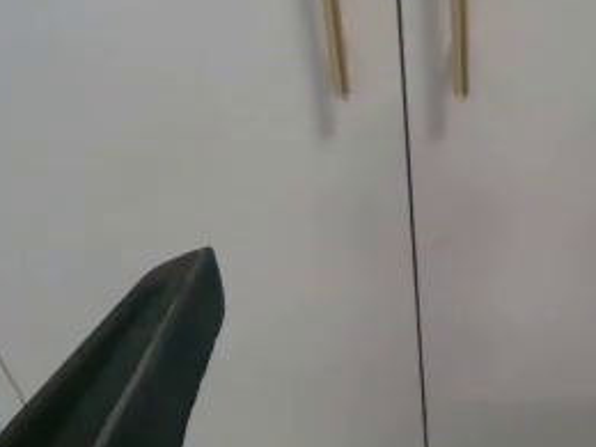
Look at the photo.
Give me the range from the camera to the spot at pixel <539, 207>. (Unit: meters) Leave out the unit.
0.581

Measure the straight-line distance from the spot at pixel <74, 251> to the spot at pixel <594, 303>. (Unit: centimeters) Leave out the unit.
44.3

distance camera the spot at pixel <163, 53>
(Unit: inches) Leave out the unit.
22.0

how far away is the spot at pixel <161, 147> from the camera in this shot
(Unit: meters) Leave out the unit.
0.603

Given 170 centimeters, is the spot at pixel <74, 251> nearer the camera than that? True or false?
True.

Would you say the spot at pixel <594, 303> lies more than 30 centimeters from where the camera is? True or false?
True.

